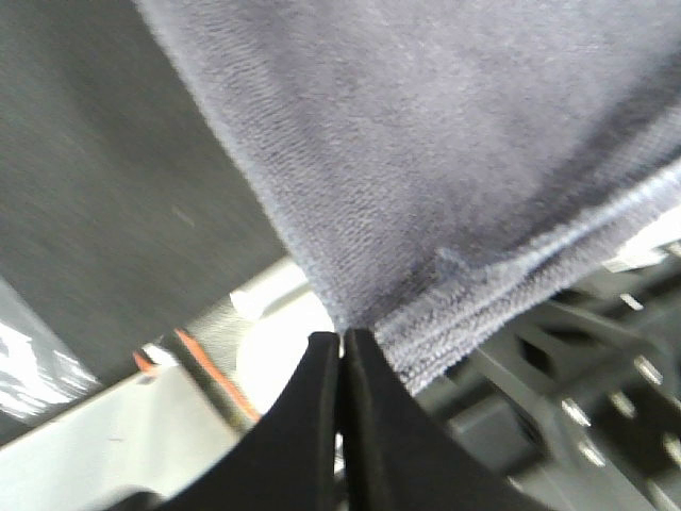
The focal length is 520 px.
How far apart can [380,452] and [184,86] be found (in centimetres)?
20.2

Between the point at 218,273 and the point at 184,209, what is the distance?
0.126 ft

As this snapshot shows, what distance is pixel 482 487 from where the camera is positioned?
0.209ft

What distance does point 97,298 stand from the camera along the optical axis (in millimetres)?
263

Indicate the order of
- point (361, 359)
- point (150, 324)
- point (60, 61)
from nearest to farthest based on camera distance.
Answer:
point (361, 359) → point (60, 61) → point (150, 324)

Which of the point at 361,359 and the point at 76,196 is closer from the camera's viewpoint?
the point at 361,359

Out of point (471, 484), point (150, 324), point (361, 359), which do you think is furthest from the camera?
point (150, 324)

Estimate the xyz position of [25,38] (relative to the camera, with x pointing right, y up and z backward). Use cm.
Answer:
(-12.7, 7.9, -21.5)

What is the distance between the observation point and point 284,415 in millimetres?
82

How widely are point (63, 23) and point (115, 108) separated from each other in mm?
37

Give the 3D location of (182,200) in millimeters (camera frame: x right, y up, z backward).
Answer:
(-75, 15, -254)

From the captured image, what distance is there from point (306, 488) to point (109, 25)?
21.6 cm

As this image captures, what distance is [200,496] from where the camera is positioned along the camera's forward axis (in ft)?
0.199

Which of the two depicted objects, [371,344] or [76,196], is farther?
[76,196]

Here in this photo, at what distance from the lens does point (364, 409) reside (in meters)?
0.085

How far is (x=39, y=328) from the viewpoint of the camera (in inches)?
10.33

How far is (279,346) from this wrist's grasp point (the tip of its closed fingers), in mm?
183

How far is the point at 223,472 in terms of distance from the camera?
2.63 inches

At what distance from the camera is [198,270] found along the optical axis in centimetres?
26.9

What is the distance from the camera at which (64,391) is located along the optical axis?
27.8 centimetres

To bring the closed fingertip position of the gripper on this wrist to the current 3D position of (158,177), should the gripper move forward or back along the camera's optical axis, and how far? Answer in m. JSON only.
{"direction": "forward", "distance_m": 0.126}

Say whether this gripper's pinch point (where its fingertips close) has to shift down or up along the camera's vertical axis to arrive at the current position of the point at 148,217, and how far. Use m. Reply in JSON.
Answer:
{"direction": "up", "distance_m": 0.039}

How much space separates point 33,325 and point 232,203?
115mm

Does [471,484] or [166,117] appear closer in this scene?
[471,484]

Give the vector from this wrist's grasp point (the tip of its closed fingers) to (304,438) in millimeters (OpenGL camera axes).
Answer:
(-5, 2, 45)

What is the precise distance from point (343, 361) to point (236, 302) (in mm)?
188

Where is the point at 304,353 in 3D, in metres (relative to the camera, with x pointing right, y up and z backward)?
(-0.007, -0.024, -0.104)
